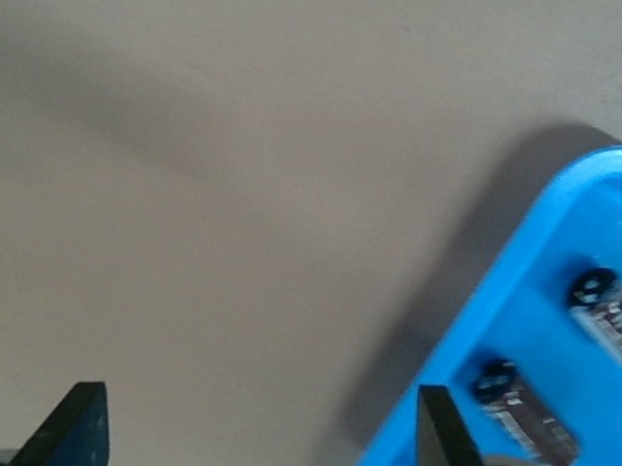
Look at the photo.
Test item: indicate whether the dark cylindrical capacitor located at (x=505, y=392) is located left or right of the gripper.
Right.
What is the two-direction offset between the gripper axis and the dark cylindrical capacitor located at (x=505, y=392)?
Right 4.5 in and down 2.2 in.
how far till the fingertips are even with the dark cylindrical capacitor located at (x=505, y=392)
6.0 in.
